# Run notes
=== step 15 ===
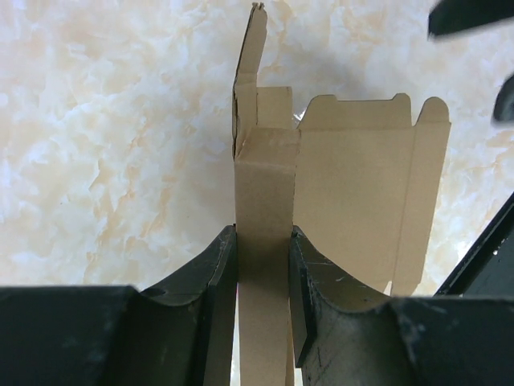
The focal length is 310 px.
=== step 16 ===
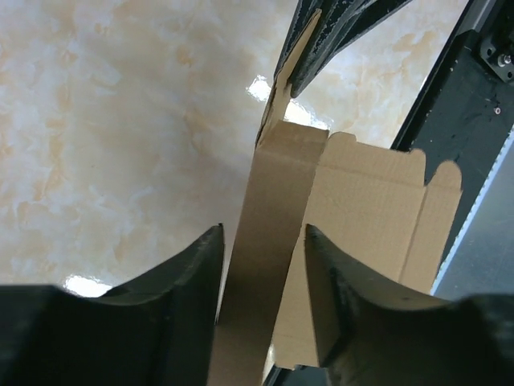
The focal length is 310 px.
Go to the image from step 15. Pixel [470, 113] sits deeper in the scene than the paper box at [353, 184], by 76 mm.
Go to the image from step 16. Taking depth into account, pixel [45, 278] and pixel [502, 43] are 482 mm apart.
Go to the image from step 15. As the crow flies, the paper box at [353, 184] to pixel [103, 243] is 212 mm.
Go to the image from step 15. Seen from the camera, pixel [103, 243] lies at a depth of 268 mm.
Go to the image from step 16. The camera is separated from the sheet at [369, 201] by 202 mm.
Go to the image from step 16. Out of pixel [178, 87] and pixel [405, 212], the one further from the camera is pixel [178, 87].
